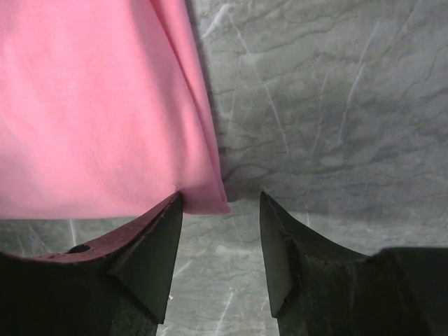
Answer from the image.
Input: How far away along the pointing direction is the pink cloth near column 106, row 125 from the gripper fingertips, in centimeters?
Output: 1.6
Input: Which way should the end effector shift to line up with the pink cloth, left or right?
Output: left
